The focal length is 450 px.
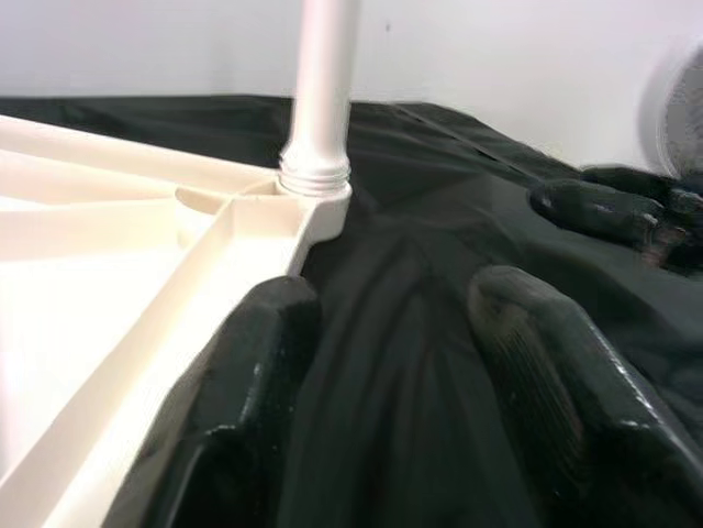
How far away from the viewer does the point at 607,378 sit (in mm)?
60

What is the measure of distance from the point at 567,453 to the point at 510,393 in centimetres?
1.7

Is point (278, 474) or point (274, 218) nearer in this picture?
point (278, 474)

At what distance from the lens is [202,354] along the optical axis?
2.59 inches

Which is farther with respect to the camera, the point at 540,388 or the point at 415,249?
the point at 415,249

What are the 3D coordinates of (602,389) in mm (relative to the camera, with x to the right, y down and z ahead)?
(33, 17, 59)

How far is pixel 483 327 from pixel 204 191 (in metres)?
0.21

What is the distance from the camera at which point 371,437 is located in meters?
0.18

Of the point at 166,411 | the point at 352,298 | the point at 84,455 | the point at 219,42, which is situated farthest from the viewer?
the point at 219,42

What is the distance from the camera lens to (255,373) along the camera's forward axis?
62 millimetres

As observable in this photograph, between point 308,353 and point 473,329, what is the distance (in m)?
0.04

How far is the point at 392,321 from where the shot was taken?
24.6 cm

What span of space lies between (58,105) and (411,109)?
18.20 inches

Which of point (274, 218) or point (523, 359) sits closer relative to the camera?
point (523, 359)

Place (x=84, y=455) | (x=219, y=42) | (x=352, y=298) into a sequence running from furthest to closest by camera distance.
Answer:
1. (x=219, y=42)
2. (x=352, y=298)
3. (x=84, y=455)

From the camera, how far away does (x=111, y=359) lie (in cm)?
15.5

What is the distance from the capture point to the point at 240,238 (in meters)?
0.26

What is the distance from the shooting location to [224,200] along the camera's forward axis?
25.0 centimetres

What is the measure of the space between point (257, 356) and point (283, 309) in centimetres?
1.2

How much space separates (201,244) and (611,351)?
202 mm

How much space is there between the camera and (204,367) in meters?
0.06

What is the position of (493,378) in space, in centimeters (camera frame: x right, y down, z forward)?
(2.7, 2.2, 8.6)

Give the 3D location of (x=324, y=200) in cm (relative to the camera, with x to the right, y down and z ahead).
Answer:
(-2.0, -4.0, 27.6)
